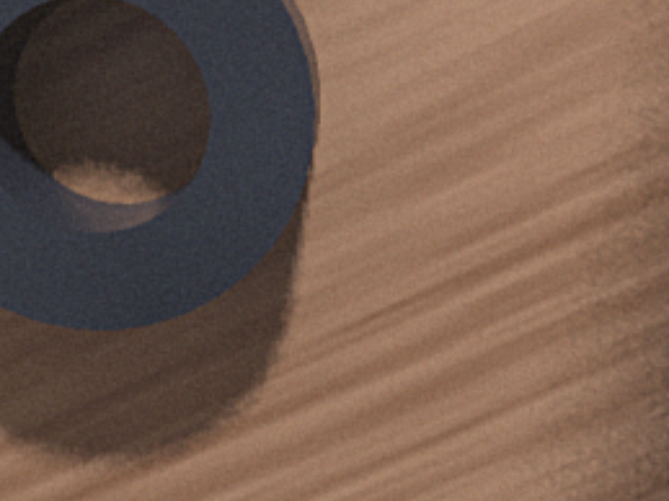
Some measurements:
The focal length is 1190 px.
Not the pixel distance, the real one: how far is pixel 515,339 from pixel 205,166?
The vector from pixel 515,339 to pixel 205,166 has a length of 5.7 centimetres.

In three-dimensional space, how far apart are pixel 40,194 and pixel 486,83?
Straight-line distance, pixel 40,194 to pixel 486,83: 6.7 centimetres.

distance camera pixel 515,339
Pixel 515,339 lies at roughly 18.4 centimetres from the camera.

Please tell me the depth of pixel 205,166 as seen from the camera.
The distance from the camera to pixel 205,166 is 15.9 centimetres.

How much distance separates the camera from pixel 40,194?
Pixel 40,194 appears at a camera distance of 17.0 centimetres.

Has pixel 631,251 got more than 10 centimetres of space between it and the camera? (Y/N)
Y.

